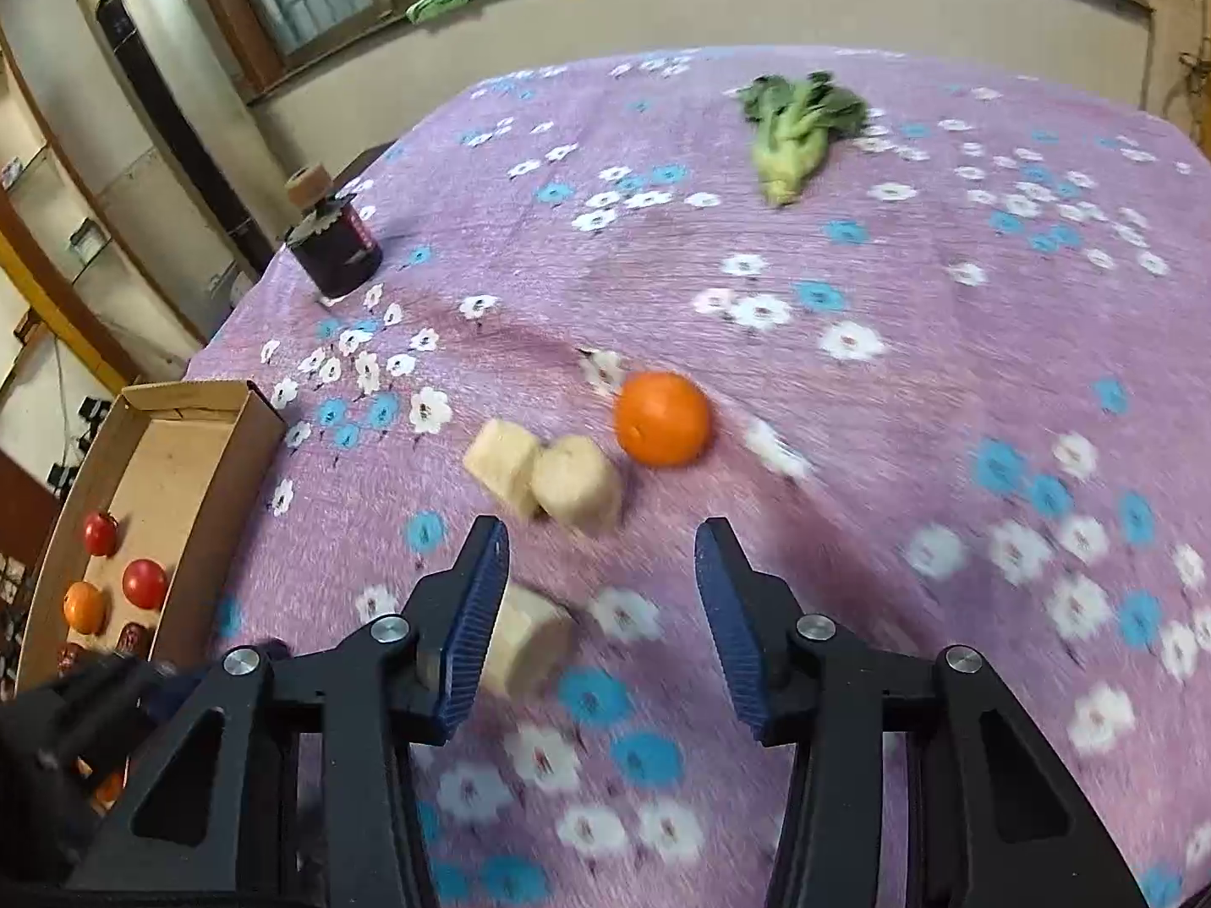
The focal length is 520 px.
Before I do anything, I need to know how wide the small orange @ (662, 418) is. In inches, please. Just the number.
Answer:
1.3
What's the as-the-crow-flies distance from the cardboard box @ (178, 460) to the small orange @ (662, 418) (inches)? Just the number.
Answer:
12.9
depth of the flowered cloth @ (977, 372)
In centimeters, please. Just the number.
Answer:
17.0
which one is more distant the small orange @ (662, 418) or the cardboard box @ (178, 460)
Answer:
cardboard box
